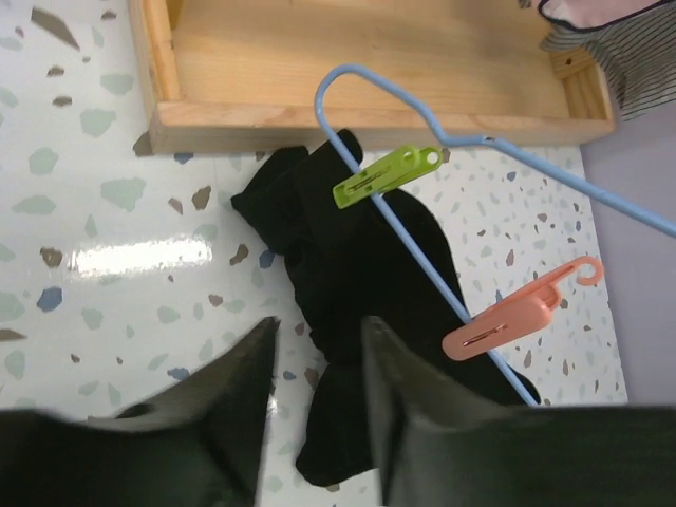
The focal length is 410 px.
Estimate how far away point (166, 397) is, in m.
0.08
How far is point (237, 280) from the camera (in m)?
0.32
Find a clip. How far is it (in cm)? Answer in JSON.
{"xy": [409, 163], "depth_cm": 17.8}
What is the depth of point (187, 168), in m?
0.31
